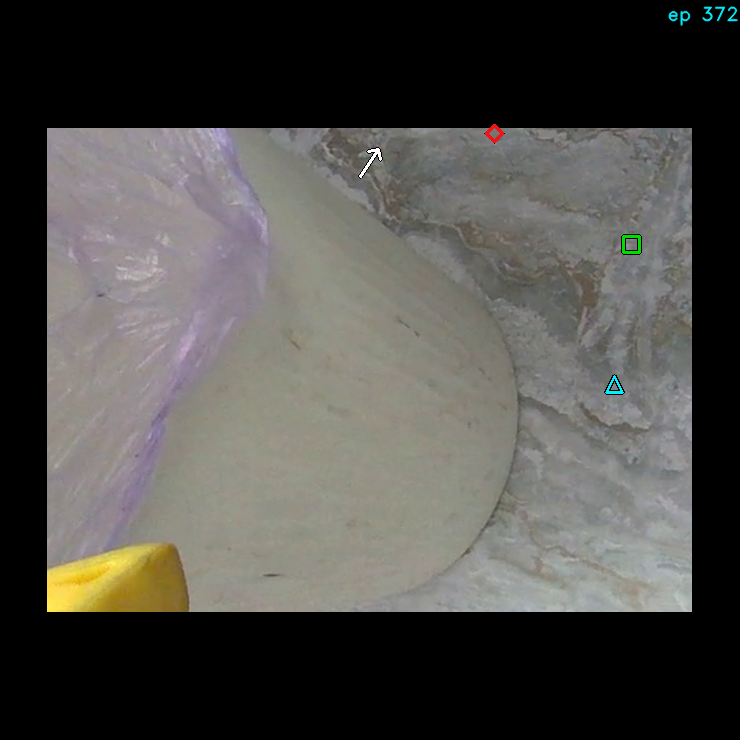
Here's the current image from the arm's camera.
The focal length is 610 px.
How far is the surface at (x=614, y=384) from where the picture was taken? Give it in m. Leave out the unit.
0.318
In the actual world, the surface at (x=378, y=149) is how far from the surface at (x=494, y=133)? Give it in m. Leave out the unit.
0.110
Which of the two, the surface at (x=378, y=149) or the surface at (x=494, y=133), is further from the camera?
surface at (x=378, y=149)
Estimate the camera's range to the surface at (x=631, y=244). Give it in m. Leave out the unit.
0.329
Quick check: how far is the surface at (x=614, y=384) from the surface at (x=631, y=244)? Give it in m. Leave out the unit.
0.082
